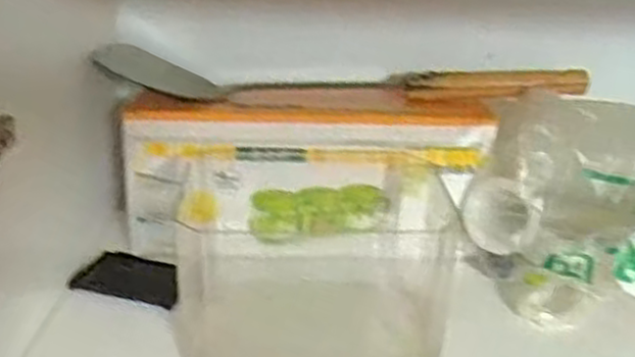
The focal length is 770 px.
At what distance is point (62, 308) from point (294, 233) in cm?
17.2

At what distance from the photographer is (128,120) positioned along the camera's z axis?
0.55 meters

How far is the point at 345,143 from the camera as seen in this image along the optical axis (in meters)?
0.56

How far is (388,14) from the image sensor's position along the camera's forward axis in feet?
2.58

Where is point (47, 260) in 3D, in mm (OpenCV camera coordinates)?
(-188, 57, 543)

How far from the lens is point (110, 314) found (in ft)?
1.77

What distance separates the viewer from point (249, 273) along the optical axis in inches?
22.14

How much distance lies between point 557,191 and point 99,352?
331mm

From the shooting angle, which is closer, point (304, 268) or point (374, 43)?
point (304, 268)

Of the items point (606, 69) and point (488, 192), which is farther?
point (606, 69)

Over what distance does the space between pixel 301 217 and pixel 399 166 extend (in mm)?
83

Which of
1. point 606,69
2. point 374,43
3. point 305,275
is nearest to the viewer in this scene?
point 305,275

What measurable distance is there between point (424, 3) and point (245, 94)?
0.28 meters

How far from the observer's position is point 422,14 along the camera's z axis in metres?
0.79

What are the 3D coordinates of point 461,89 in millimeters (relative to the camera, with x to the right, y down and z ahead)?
(113, -70, 601)

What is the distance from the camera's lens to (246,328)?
0.55 metres

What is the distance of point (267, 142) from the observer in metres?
0.57

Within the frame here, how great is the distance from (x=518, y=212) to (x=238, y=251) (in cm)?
20.8

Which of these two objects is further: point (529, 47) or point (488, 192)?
point (529, 47)

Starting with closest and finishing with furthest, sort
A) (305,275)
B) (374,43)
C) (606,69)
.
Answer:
(305,275) → (606,69) → (374,43)

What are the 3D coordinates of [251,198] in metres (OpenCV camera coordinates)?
(-0.049, 0.015, 0.580)

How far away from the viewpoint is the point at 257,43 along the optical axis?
74.8 centimetres

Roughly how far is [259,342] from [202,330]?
40 millimetres
